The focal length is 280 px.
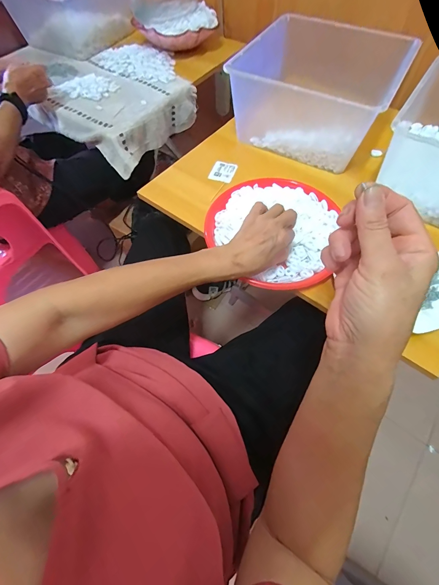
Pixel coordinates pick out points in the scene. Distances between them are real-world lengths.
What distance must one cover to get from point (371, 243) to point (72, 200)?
0.764 meters

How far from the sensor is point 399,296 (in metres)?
0.173

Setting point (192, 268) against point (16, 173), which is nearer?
point (192, 268)

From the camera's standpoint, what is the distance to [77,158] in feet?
2.401

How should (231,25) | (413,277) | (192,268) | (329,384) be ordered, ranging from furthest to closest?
(231,25) > (192,268) > (329,384) > (413,277)

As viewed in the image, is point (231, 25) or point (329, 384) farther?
point (231, 25)

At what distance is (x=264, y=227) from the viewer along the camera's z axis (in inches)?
14.97

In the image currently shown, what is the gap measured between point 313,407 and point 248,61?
0.611 m

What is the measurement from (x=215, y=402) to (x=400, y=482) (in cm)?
66.6

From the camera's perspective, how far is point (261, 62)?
0.552m

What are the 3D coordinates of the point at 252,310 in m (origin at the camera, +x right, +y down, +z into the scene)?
(0.113, 0.063, 0.957)

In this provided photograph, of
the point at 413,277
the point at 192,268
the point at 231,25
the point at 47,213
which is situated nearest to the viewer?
the point at 413,277

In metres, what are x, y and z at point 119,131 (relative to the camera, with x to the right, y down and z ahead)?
(-0.233, -0.375, 0.644)

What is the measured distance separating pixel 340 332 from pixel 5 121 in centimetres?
72.9

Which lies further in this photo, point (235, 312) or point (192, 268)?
point (235, 312)

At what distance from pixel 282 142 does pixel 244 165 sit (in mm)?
89

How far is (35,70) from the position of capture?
618mm

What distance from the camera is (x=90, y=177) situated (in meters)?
0.732

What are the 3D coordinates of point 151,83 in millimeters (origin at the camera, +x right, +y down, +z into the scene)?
(-180, -555, 732)

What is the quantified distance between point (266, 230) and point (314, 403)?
233 mm

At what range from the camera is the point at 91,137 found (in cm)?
65.9

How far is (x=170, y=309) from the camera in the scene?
569 millimetres

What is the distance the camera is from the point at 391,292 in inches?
6.81
